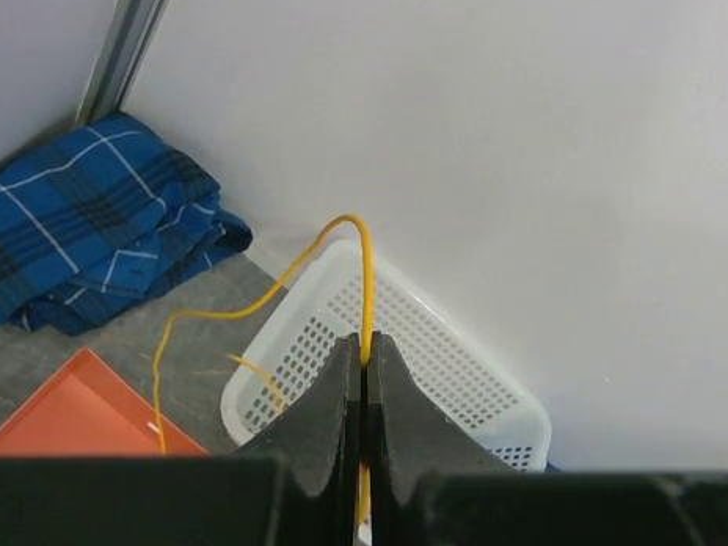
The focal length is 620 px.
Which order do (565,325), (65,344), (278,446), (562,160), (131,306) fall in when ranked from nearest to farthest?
(278,446), (562,160), (65,344), (131,306), (565,325)

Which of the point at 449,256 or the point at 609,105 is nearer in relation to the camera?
the point at 609,105

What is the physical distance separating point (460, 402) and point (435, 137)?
35.3cm

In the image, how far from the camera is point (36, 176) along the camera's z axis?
579 mm

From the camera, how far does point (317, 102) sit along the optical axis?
581mm

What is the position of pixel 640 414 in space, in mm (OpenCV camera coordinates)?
(319, 163, 699)

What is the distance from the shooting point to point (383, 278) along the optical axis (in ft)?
2.280

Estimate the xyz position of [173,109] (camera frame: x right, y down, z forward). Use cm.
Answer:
(-20.4, -17.5, 65.8)

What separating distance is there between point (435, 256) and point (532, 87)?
0.724 feet

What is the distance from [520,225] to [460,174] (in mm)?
76

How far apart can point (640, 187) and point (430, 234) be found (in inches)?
8.23

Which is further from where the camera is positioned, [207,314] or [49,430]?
[207,314]

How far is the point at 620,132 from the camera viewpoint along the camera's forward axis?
0.486 meters

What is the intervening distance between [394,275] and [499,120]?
234 mm

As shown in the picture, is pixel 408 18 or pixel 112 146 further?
pixel 112 146

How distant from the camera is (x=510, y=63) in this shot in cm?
48.2

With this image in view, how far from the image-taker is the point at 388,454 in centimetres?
8.0

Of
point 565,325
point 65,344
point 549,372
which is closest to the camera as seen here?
point 65,344

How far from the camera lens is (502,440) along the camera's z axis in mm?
746

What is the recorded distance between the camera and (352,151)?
60.3 cm

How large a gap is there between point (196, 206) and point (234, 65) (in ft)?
0.470

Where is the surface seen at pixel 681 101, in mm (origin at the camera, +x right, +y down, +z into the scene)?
(237, -128, 451)

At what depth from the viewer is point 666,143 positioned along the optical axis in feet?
1.565
